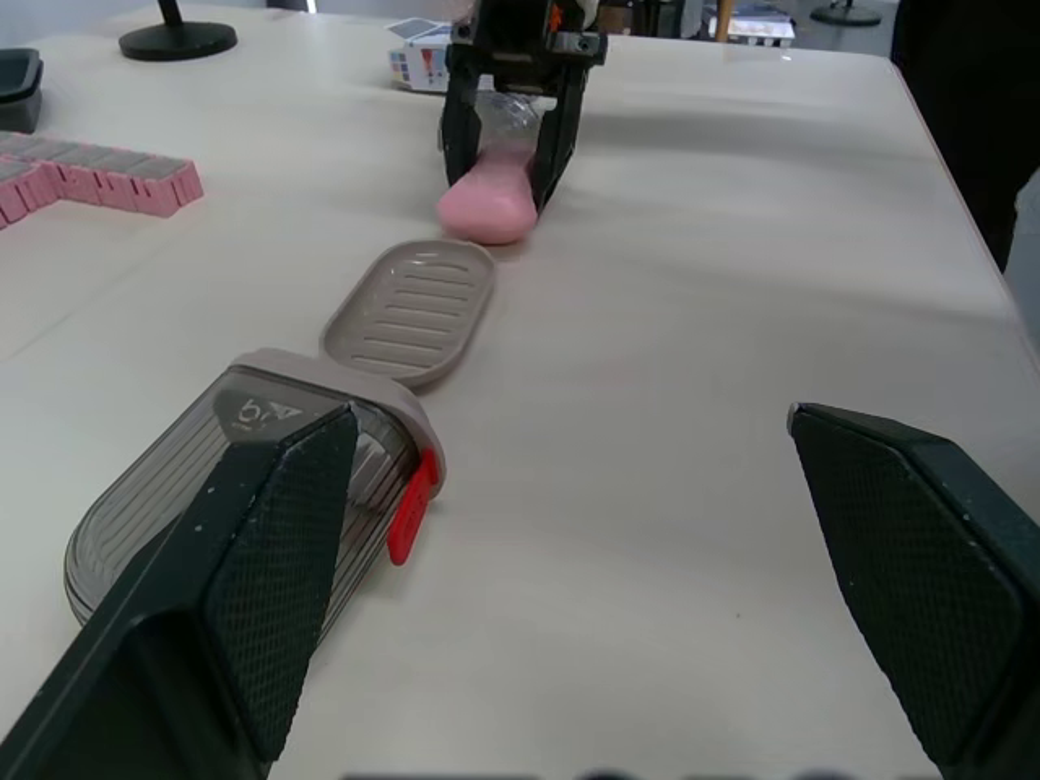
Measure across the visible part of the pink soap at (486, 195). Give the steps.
True span: about 4.3 cm
Endpoints: (441, 199), (530, 192)
Span in pixels = sqrt((530 - 441)^2 + (199 - 192)^2) = 89 px
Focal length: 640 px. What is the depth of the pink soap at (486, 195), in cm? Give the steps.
Distance from the camera = focal length * true span / span in pixels = 640 * 4.3 / 89 = 30.9 cm
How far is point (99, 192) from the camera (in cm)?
33.6
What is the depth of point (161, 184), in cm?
32.5
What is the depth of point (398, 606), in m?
0.164
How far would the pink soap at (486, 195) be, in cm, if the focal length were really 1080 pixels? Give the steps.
Distance from the camera = focal length * true span / span in pixels = 1080 * 4.3 / 89 = 52.2 cm
